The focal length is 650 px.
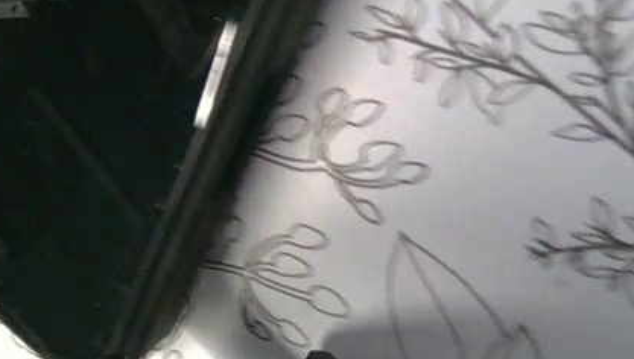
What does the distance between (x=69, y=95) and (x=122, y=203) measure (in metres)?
0.019

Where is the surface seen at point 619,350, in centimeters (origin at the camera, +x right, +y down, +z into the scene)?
(3.3, 1.9, 8.0)

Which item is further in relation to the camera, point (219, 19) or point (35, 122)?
point (35, 122)

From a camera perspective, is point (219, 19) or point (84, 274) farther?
point (84, 274)

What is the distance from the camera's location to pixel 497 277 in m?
0.083

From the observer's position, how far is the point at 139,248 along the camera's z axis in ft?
0.323

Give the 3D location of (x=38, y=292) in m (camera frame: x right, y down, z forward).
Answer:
(-0.049, 0.020, 0.110)

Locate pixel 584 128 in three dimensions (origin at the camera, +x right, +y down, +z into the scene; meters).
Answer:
(0.028, -0.006, 0.075)

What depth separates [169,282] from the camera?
0.101 m

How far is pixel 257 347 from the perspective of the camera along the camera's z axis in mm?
101

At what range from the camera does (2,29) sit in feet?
0.328

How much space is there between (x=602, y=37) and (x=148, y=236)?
6.5cm

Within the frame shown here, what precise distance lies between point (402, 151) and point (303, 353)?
35mm

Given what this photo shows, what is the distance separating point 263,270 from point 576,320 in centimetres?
4.1

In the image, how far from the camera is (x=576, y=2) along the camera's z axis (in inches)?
2.82

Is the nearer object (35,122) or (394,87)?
(394,87)

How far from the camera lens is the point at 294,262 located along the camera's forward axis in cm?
9.4

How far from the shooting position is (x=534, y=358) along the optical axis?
0.084m

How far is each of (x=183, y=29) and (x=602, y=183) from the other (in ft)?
0.174

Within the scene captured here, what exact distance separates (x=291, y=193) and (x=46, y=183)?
0.142ft

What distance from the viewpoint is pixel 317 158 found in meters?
0.088
